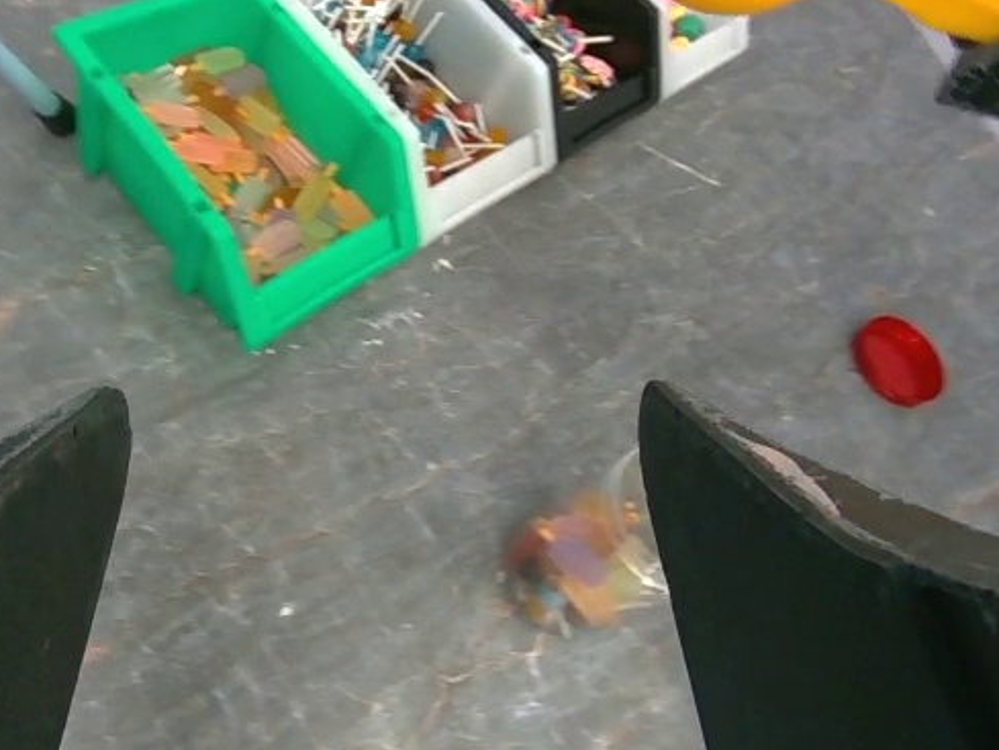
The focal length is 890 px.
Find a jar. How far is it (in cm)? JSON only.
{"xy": [585, 573], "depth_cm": 40.6}
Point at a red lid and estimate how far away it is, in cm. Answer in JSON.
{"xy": [897, 358], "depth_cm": 59.4}
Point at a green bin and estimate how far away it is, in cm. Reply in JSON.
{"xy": [217, 11], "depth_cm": 48.9}
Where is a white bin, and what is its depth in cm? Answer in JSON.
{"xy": [489, 66], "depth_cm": 54.7}
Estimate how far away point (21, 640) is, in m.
0.10
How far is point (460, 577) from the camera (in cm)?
43.6
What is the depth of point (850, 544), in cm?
8.1
